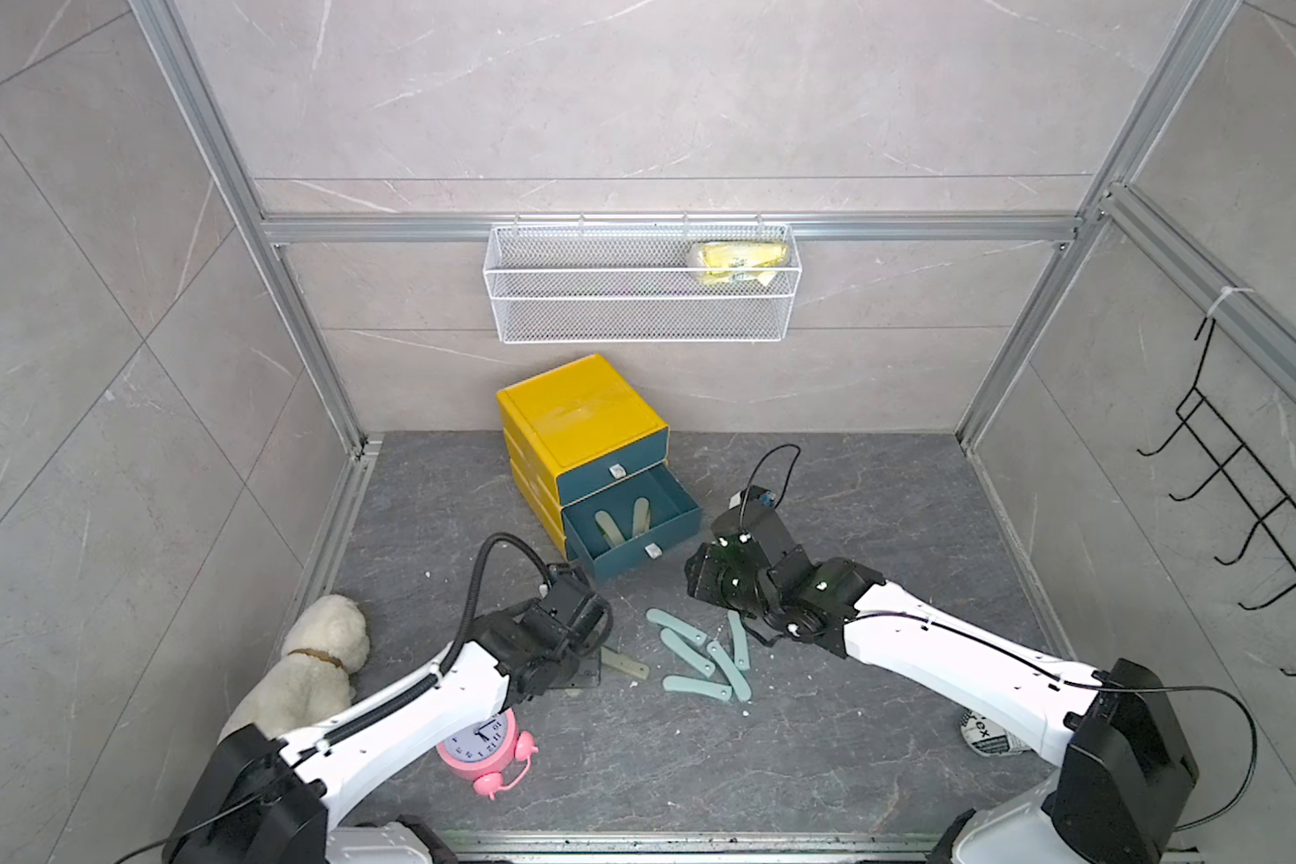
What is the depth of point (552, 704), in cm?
90.2
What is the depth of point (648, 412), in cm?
96.4
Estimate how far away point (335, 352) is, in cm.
112.9
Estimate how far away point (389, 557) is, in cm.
106.2
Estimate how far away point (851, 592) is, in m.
0.587
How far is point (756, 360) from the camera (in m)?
1.130
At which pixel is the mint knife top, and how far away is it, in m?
(675, 625), 0.976 m
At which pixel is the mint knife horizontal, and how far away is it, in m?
(692, 685), 0.914 m
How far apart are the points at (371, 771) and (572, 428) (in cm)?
56.1
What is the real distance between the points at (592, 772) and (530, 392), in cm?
54.9
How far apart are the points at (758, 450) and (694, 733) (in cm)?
55.0
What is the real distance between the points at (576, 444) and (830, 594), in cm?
45.0
